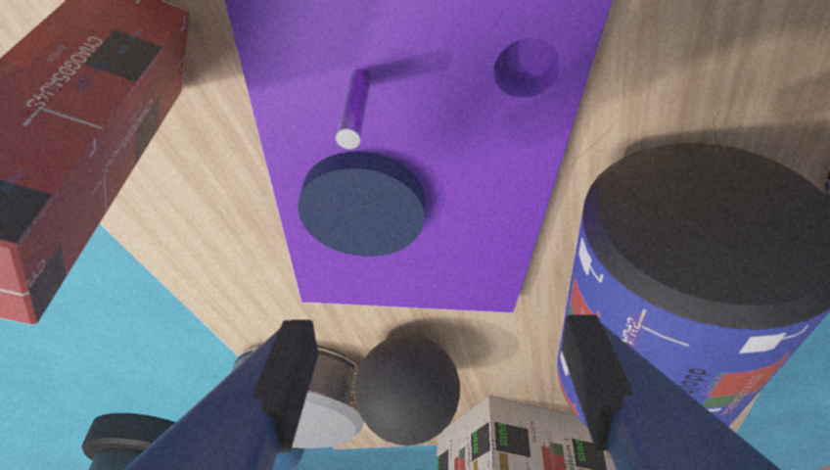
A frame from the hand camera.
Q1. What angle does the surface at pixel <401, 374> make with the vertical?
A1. About 13 deg

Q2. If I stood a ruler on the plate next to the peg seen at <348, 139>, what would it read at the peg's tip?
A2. About 2.9 centimetres

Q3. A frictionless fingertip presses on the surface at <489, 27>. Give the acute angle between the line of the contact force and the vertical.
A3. About 0 deg

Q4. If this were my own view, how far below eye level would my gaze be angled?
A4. About 41 deg

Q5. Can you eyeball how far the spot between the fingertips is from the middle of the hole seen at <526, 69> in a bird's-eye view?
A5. About 4.1 centimetres

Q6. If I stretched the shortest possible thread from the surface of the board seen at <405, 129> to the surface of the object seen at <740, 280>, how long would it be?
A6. About 1.2 centimetres

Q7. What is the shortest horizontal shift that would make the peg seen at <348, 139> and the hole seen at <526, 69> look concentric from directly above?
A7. About 4.9 centimetres

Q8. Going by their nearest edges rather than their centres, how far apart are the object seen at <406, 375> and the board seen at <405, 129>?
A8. About 2.6 centimetres

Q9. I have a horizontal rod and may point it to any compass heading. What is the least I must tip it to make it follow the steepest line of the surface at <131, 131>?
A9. About 90 deg

